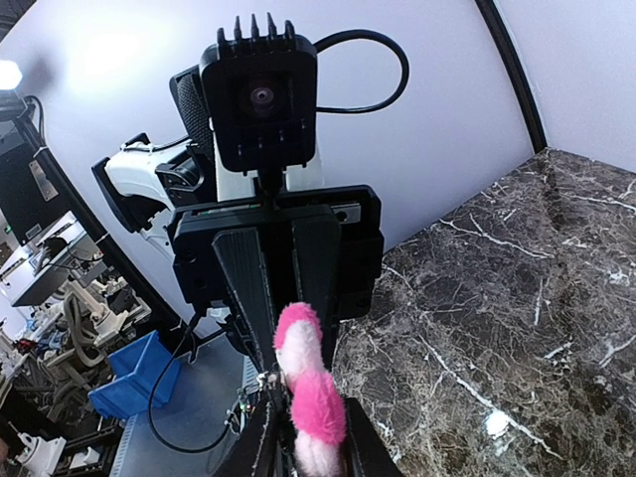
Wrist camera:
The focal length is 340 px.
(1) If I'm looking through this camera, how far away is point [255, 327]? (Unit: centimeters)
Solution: Roughly 11.5cm.
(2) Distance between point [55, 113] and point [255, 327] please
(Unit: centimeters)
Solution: Roughly 76.6cm.
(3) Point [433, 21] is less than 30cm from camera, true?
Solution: No.
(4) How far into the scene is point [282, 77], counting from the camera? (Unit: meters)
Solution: Roughly 0.097m.
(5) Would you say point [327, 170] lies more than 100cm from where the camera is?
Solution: No.
